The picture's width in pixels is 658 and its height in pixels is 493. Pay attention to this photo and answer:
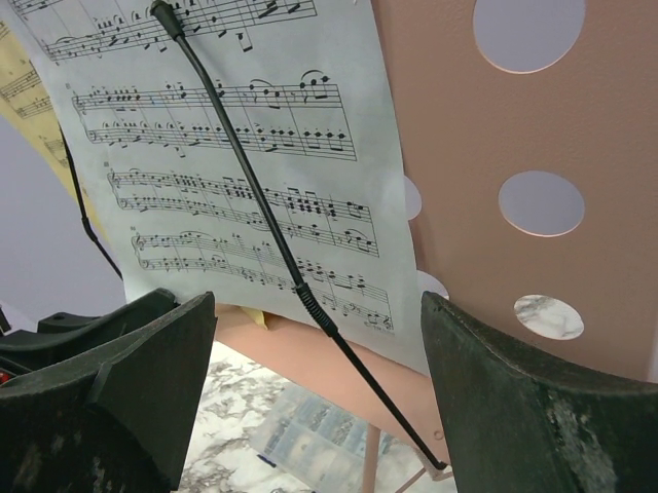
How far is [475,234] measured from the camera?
11.8cm

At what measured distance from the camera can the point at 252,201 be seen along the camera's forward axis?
181 millimetres

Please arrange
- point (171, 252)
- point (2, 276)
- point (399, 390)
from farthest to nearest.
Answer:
point (2, 276), point (171, 252), point (399, 390)

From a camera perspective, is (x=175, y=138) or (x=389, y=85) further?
(x=175, y=138)

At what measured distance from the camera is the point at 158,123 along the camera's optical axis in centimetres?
18.0

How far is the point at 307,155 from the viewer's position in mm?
139

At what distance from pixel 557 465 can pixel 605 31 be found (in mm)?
75

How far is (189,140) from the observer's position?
17.6 cm

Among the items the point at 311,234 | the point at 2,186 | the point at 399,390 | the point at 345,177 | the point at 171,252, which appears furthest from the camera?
the point at 2,186

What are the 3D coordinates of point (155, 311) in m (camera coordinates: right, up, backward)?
(-0.112, -0.040, -0.255)

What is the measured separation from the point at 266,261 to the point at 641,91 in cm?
16.1

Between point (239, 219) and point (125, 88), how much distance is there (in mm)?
75

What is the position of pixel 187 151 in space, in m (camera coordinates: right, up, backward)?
(-0.066, 0.044, -0.182)

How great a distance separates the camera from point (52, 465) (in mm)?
65

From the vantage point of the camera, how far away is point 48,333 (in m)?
0.285

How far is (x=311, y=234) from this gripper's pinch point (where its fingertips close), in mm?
30

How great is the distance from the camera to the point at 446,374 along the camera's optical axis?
0.380 feet

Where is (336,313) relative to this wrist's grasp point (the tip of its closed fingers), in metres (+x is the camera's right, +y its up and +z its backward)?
(0.008, -0.011, -0.040)

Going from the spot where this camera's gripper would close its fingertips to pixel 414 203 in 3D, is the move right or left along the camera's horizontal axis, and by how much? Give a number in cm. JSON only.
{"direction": "right", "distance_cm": 3.1}

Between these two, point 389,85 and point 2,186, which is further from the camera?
point 2,186

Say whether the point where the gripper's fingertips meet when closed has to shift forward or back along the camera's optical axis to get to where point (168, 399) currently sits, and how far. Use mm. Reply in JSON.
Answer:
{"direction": "back", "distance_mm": 42}

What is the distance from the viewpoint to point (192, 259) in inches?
9.21

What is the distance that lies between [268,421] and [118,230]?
1.898ft

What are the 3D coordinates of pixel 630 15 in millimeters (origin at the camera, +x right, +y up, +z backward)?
(52, 41, -69)

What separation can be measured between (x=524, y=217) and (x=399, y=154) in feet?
0.125

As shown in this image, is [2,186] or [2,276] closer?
[2,186]
